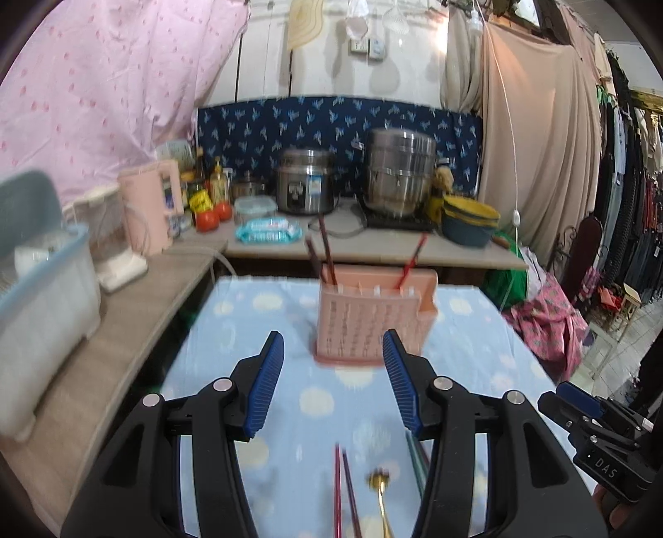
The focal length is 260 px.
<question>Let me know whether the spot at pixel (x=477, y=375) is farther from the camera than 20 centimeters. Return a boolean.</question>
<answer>True</answer>
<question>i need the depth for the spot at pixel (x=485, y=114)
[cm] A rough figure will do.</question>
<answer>91 centimeters.</answer>
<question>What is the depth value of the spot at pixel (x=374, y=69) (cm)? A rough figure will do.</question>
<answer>100 centimeters.</answer>
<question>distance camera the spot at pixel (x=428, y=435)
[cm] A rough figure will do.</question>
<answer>6 centimeters.</answer>
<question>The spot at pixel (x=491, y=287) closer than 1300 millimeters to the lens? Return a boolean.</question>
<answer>True</answer>
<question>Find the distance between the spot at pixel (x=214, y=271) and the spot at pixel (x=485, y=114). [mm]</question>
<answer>1347 millimeters.</answer>
